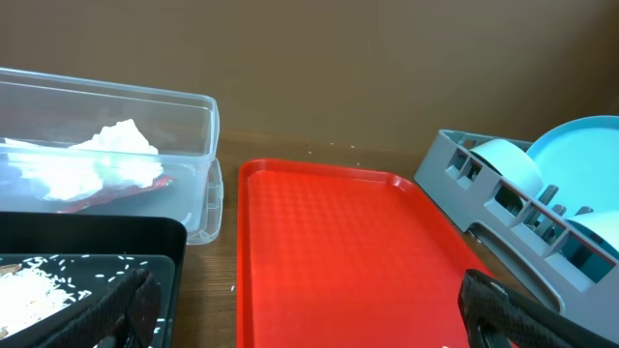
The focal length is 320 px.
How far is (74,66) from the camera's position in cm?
47.2

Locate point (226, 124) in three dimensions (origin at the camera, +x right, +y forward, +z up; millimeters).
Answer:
(-154, 579, 94)

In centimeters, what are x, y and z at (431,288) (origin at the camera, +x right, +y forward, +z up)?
(13.7, 35.3, -12.8)

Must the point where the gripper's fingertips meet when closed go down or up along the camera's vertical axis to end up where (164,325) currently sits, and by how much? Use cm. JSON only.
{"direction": "down", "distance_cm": 8.6}

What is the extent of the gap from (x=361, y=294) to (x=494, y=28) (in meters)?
0.602

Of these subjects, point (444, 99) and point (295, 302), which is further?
point (444, 99)

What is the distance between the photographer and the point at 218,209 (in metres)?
0.381

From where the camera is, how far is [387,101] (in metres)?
0.641

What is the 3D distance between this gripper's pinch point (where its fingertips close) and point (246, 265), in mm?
240

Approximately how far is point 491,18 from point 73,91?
714 mm

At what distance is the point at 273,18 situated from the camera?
0.510m

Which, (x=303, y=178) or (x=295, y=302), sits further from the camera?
(x=303, y=178)

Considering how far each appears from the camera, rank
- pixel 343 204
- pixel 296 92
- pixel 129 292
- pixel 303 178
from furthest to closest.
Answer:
pixel 296 92
pixel 303 178
pixel 343 204
pixel 129 292

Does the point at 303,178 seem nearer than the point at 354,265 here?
No

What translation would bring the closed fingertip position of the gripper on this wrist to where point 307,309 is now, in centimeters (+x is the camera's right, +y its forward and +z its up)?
(-0.2, 19.7, -9.2)

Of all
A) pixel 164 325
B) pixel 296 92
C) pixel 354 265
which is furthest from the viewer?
pixel 296 92

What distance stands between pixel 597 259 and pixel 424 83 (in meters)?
0.429

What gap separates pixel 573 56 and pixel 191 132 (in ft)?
2.756

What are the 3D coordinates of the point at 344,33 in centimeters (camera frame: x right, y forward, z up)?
(6.1, 55.2, 25.0)

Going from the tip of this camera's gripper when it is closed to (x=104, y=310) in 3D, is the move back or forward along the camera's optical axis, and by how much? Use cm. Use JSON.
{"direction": "back", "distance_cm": 2.4}

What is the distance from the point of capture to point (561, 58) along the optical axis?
701mm

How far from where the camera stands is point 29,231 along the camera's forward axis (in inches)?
10.49

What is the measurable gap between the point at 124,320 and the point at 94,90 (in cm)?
39.7

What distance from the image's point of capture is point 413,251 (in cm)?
40.2

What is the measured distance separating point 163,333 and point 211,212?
154 millimetres

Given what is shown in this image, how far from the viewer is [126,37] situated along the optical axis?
1.544 ft

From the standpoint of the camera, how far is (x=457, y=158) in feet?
1.665
